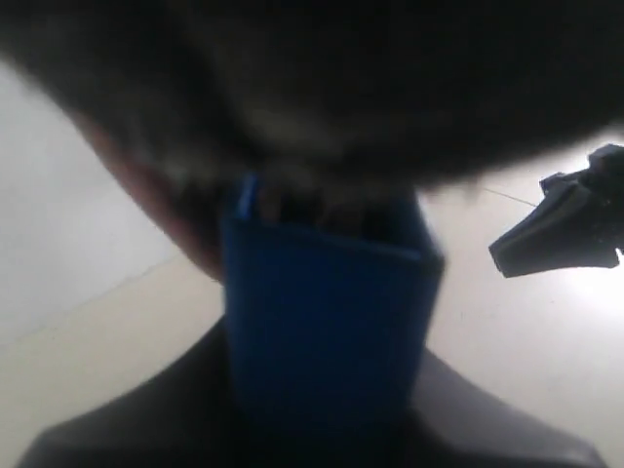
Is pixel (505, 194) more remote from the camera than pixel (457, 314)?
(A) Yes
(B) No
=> A
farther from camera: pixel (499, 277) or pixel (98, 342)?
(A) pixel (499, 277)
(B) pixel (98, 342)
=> A
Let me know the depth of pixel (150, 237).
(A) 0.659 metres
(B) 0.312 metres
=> A
